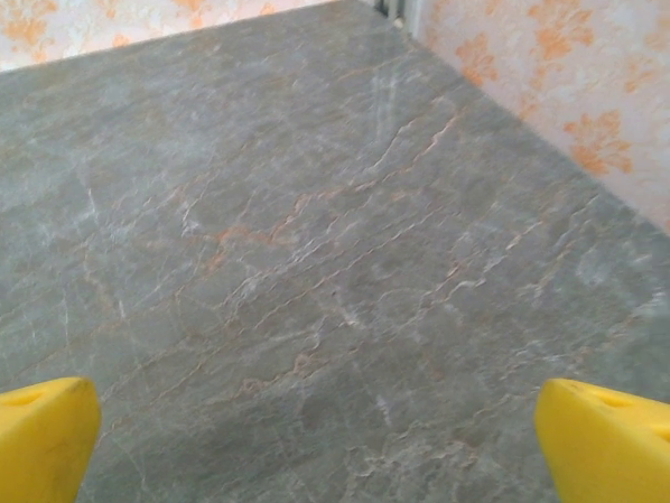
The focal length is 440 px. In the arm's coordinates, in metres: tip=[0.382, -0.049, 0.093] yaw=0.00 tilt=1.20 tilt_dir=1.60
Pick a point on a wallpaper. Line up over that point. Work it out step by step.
Wallpaper: pixel (566, 47)
Going straight down, the gripper lands at: (332, 489)
Offset right in the image ≈ 0.175 m
Offset up in the image ≈ 0.273 m
Image right, in the arm's axes = (cos(yaw), sin(yaw)) = (cos(0.00), sin(0.00)) = (1.000, 0.000)
Image up, in the arm's axes = (-sin(yaw), cos(yaw)) = (0.000, 1.000)
Move = offset right × image right + offset up × image up = 0.175 × (1.000, 0.000) + 0.273 × (0.000, 1.000) = (0.175, 0.273) m
New position = tip + move = (0.382, -0.049) + (0.175, 0.273) = (0.557, 0.224) m
Length of the move = √(0.175² + 0.273²) = 0.324 m
Lined up to begin with (within 0.02 m)? 0.324 ≥ 0.02, so no
